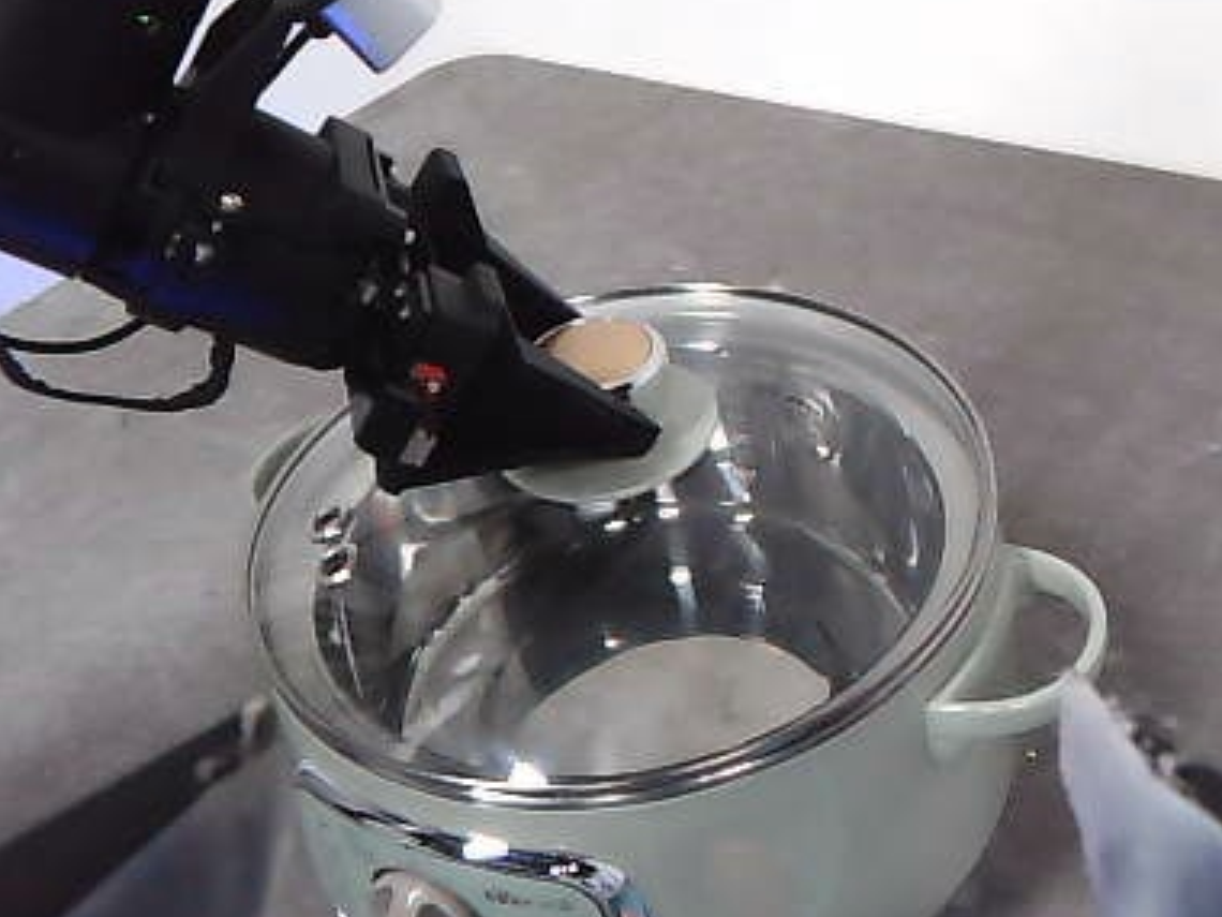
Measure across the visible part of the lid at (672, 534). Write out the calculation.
Actual size ≈ 22.8 cm
Endpoints: (298, 710), (962, 399)
Size in the image = √((962 − 298)² + (710 − 399)²) = 733 px
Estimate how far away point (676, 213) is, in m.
0.892
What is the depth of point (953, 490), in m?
0.452
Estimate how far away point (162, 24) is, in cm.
33.3
